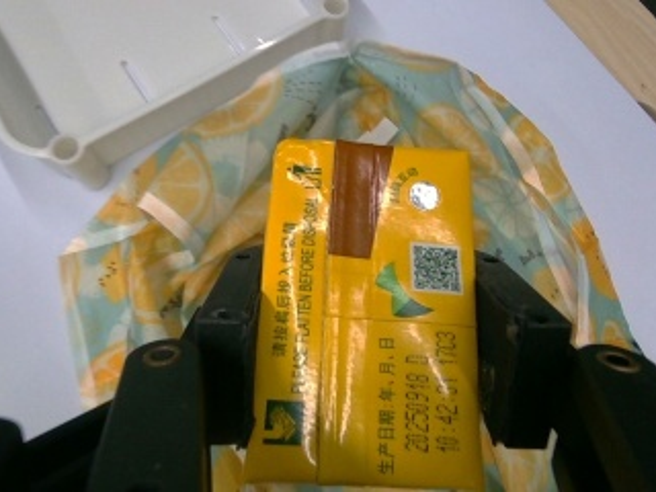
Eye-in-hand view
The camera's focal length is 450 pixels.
**Pixel 331,210: more than 180 millimetres from the lens or not? Answer yes or no.**
No

**Please identify which of the yellow drink carton at pixel 372,308 and pixel 265,119 is nearest the camera.**
The yellow drink carton at pixel 372,308

**How far does the camera sit from the lemon-print cloth bag at pixel 191,193? Say it as you would aloud.**
One hundred eighty-two millimetres

**I'd like to know how much farther pixel 579,183 is than pixel 538,339 from where the camera is. Say it as you would aloud.**
Two hundred twelve millimetres

**What is the depth value of pixel 460,109? Say it as you would aloud.**
Two hundred twenty millimetres

**Tell me the distance from the viewpoint to pixel 361,343. Say it as you would aloud.**
Eighty millimetres

